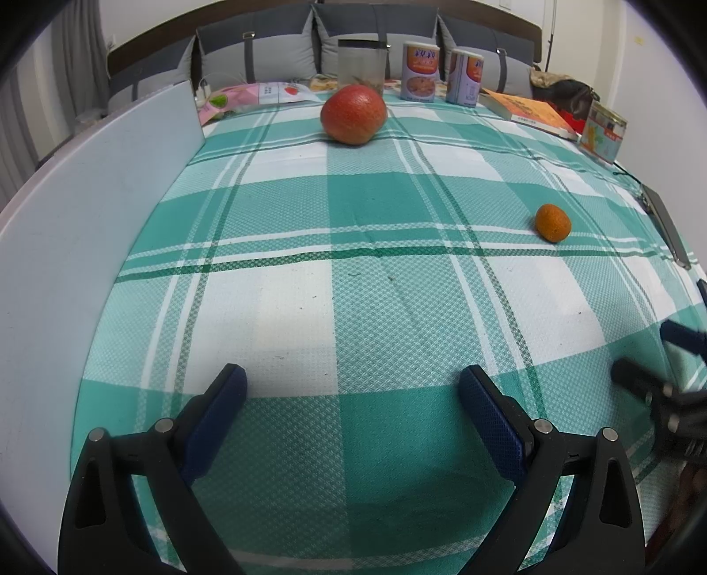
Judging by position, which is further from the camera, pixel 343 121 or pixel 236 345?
pixel 343 121

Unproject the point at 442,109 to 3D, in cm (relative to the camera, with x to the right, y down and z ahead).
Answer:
(15.9, -31.5, 37.2)

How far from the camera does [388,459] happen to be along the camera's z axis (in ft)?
0.302

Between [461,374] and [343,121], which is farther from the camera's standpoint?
[343,121]

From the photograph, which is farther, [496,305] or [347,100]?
[347,100]

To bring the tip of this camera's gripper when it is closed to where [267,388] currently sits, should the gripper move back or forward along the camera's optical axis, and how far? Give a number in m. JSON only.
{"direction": "back", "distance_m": 0.020}

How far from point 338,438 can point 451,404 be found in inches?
1.95

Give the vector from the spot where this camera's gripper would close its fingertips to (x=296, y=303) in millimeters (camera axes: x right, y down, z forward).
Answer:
(-27, -29, 7)

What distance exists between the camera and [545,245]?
0.166 m

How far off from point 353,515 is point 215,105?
52.9 cm

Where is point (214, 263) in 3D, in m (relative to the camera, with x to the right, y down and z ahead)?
(-0.085, -0.019, 0.156)

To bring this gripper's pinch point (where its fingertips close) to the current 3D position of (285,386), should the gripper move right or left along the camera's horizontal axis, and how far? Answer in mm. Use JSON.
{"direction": "left", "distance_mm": 28}

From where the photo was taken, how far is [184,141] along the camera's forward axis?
0.788ft

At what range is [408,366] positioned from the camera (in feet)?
0.380

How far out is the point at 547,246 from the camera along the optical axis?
0.546 feet

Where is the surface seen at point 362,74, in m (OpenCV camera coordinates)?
(0.020, -0.369, 0.352)

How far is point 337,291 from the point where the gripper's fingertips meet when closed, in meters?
0.038

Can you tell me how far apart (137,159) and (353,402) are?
0.858 feet

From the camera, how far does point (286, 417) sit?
0.338 feet

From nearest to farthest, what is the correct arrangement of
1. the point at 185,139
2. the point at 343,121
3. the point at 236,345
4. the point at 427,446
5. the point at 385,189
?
the point at 427,446 → the point at 236,345 → the point at 385,189 → the point at 343,121 → the point at 185,139

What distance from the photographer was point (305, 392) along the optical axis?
0.359ft

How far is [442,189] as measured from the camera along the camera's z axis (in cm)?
20.2

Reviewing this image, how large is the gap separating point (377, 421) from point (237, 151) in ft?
0.991

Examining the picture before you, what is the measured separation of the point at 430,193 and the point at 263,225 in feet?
0.417

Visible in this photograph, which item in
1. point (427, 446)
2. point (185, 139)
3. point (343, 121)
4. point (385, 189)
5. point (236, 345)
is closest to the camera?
point (427, 446)

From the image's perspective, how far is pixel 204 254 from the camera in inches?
6.37

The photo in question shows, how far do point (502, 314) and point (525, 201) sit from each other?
13.9 centimetres
